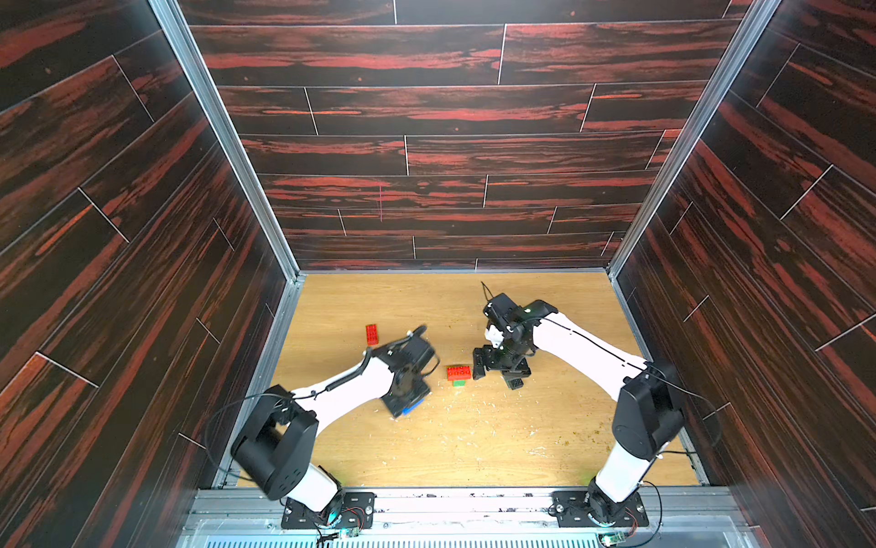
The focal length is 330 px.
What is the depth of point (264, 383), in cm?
97.5
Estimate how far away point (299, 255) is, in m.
1.207
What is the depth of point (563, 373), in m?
0.966
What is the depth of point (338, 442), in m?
0.860
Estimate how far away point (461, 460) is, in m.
0.826
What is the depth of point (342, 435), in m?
0.867
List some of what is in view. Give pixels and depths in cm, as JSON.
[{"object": "blue long lego brick", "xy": [406, 410], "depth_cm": 85.1}, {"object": "red long lego brick", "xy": [457, 372], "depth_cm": 90.6}, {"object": "aluminium front rail", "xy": [476, 508], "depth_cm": 76.7}]
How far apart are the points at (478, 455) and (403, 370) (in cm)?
36.8
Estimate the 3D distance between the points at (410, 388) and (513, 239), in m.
0.660
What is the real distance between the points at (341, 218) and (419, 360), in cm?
59.1
